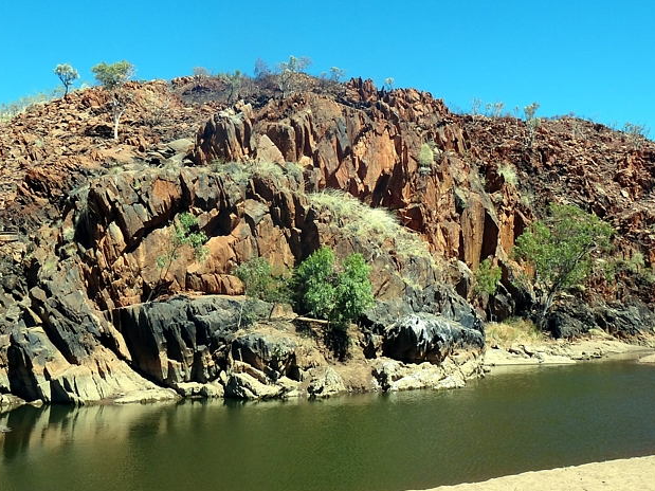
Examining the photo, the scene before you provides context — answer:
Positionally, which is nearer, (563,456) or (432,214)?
(563,456)

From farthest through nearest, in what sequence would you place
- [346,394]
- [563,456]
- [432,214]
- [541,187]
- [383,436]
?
[541,187] > [432,214] > [346,394] > [383,436] > [563,456]

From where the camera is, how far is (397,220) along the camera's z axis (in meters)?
53.0

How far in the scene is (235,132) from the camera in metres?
48.8

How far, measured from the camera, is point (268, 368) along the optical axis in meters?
33.7

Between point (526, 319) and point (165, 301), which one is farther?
point (526, 319)

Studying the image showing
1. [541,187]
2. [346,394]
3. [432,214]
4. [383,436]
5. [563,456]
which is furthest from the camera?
[541,187]

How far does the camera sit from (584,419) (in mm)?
24714

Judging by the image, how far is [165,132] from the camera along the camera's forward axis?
64192 mm

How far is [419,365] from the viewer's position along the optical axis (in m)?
36.1

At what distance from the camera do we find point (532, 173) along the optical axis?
71.5m

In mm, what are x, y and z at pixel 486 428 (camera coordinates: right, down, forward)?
(6857, 7858, 23710)

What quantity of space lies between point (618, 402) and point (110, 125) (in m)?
58.9

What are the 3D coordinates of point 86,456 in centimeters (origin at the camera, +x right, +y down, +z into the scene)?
(-928, 813, 2191)

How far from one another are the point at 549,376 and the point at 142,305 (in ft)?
92.7

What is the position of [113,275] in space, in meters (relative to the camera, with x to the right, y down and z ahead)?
(-14.51, 2.02, 38.14)

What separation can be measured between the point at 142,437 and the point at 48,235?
73.8 feet

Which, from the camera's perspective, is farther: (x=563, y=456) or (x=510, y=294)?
(x=510, y=294)

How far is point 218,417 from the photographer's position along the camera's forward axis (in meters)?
28.4

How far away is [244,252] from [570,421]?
79.9ft

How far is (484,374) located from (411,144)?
87.4ft

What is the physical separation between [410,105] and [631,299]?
109ft

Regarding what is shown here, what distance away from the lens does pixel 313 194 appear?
4875 centimetres
